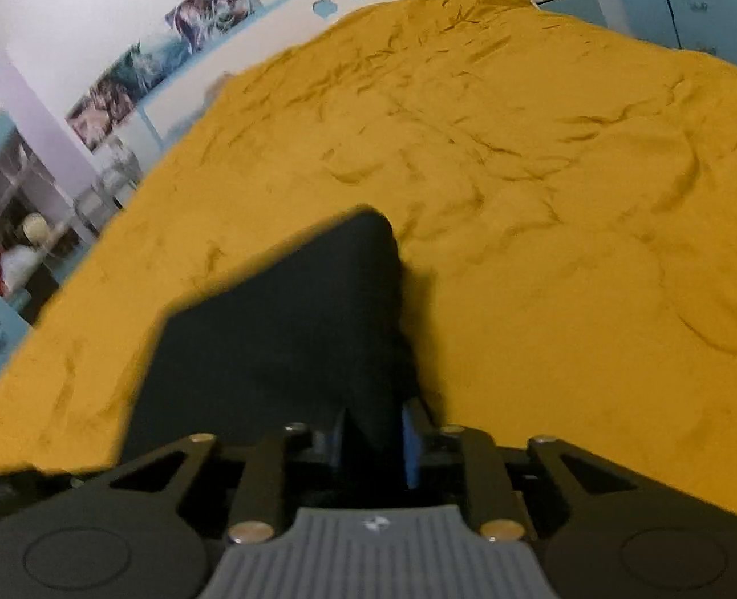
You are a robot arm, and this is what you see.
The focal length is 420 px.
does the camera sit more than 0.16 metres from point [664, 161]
yes
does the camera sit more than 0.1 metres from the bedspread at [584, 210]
yes
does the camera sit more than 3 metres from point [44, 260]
no
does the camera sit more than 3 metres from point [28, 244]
no
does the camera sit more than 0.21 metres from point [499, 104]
yes
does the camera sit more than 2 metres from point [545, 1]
no
